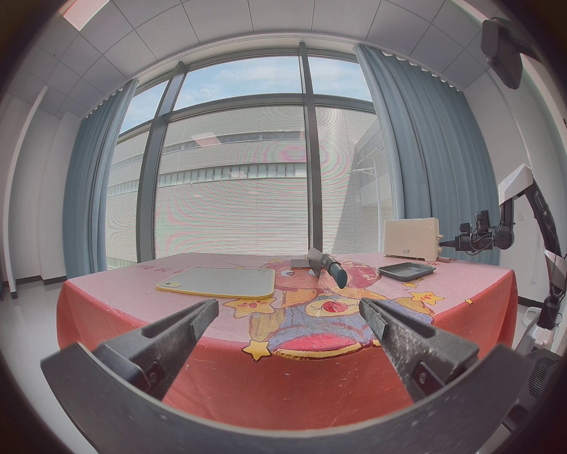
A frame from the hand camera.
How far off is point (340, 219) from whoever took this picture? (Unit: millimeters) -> About 932 mm
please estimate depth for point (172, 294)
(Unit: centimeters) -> About 19.3 cm
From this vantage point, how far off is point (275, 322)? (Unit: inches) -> About 5.8 in
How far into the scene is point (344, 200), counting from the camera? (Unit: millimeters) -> About 926 mm
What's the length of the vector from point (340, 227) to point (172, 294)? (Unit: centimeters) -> About 91.2 cm
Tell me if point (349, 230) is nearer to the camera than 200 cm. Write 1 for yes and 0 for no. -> 1
